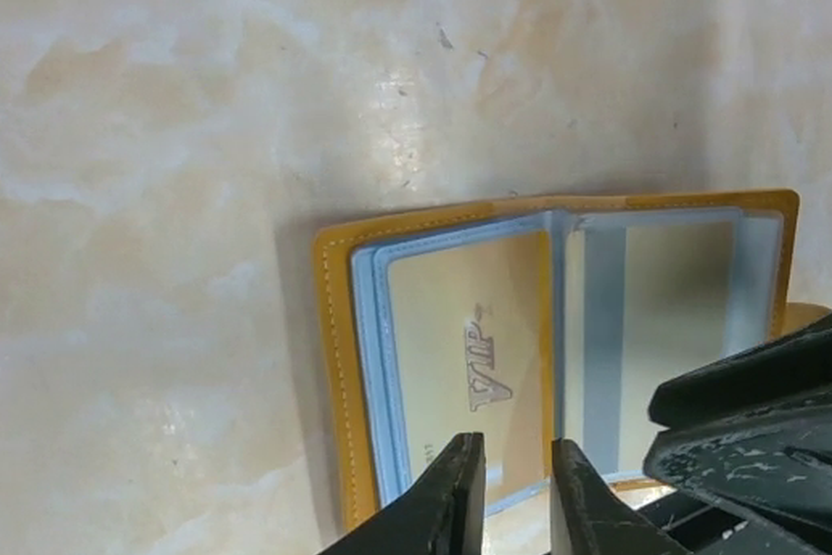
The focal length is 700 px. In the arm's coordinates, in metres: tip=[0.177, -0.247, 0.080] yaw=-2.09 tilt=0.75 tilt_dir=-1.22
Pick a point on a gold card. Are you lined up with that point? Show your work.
Gold card: at (469, 290)
Spot straight below the gripper: (408, 380)
Error right in the picture ~ 0.020 m
Error up in the picture ~ 0.024 m
Picture right, in the arm's axes = (cos(yaw), sin(yaw)) = (cos(-2.09), sin(-2.09)) = (-0.496, -0.868)
Picture up, in the arm's axes = (-sin(yaw), cos(yaw)) = (0.868, -0.496)
Move = error right * picture right + error up * picture up = 0.020 * (-0.496, -0.868) + 0.024 * (0.868, -0.496) = (0.011, -0.029) m
Target = tip + move = (0.177, -0.247) + (0.011, -0.029) = (0.188, -0.276) m
Distance to move = sqrt(0.011**2 + (-0.029)**2) = 0.031 m
Lined up (within 0.02 m)? 0.031 >= 0.02, so no
